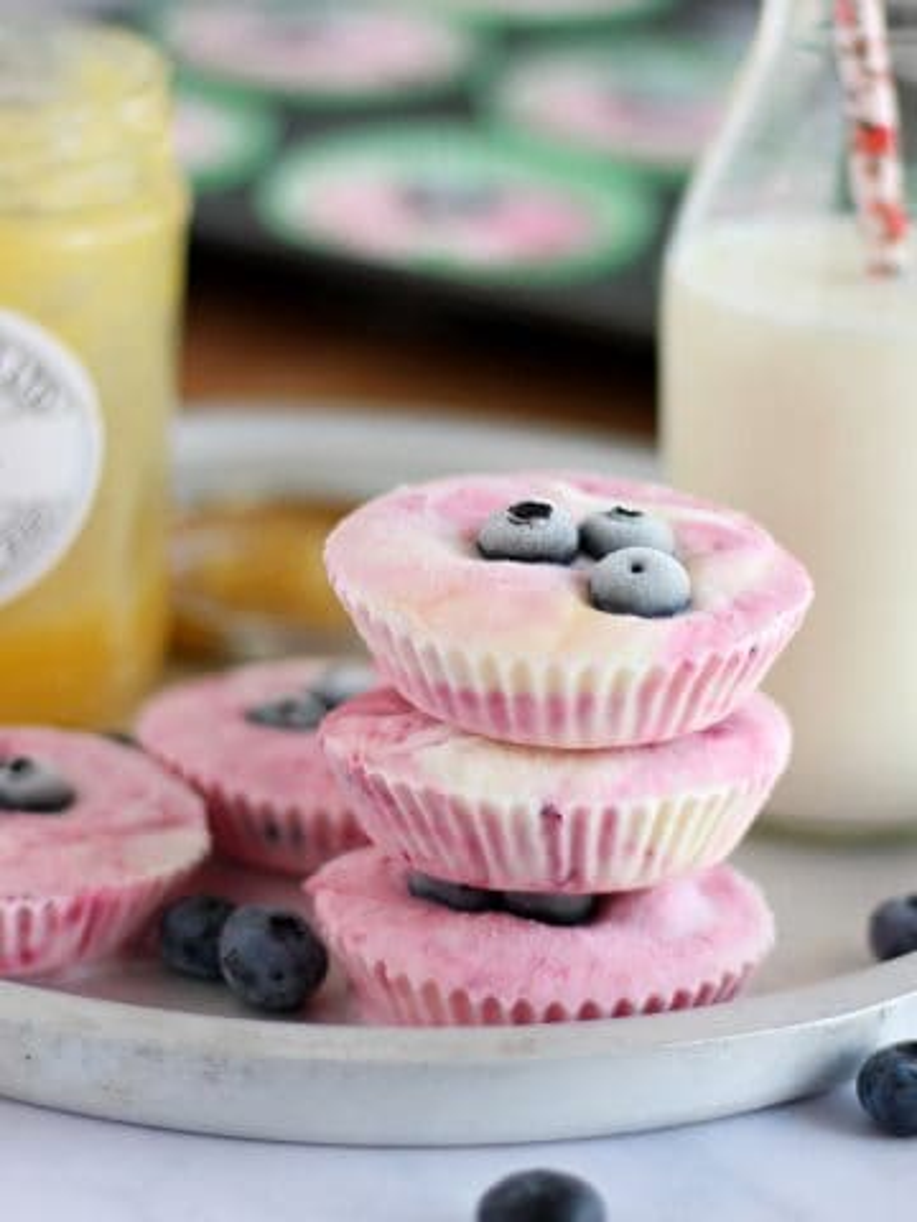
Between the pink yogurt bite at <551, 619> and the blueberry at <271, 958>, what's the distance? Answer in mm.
approximately 74 millimetres
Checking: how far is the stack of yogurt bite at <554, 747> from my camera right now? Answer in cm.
approximately 59.5 centimetres
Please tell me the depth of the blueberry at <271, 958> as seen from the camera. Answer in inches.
approximately 24.6 inches
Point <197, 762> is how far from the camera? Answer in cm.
approximately 67.8 centimetres
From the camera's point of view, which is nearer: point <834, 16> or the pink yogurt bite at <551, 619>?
the pink yogurt bite at <551, 619>
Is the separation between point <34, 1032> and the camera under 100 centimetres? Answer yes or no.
yes
